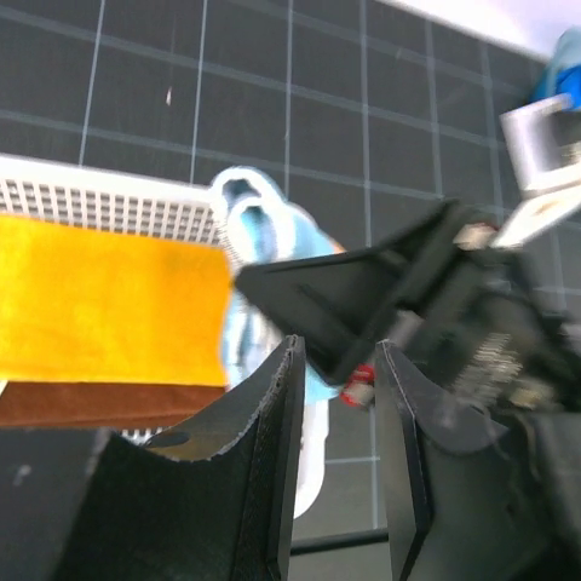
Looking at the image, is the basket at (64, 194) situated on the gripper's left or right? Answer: left
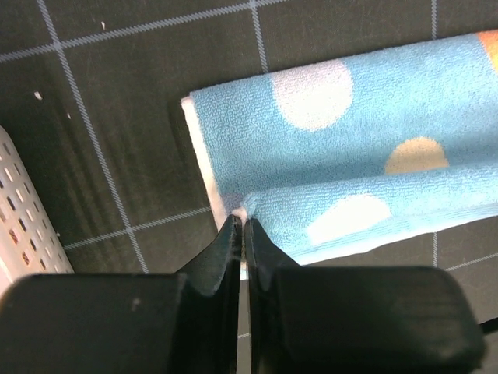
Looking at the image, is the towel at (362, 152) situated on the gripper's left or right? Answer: right
